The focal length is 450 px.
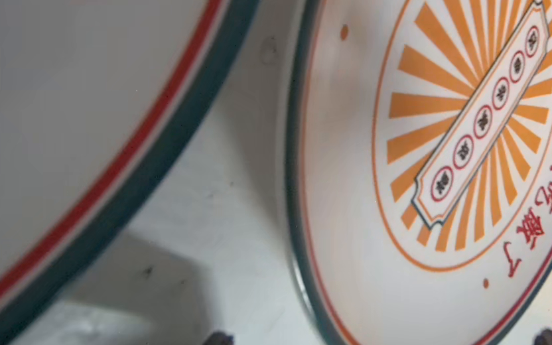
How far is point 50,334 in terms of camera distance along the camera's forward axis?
0.303ft

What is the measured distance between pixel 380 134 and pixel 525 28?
7.7 cm

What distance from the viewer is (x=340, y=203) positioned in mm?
111

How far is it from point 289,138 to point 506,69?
0.100 meters

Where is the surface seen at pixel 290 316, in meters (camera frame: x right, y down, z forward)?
(0.005, 0.034, 0.125)

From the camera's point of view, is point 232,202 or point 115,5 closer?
point 115,5

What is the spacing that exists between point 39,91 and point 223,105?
31 mm

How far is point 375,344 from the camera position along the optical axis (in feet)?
0.415

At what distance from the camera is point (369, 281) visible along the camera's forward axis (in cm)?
12.7

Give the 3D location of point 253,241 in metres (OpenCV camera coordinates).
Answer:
(-0.004, 0.014, 0.110)

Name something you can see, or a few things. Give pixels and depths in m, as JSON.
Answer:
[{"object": "sunburst plate", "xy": [463, 93], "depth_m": 0.132}]

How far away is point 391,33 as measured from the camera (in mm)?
106

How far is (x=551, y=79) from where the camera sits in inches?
6.40

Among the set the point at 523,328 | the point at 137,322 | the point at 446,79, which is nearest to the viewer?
the point at 137,322

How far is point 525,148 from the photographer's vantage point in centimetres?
16.5

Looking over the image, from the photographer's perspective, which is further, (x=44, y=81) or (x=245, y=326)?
(x=245, y=326)

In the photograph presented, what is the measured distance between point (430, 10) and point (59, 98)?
3.42 inches

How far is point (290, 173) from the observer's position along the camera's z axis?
89 millimetres
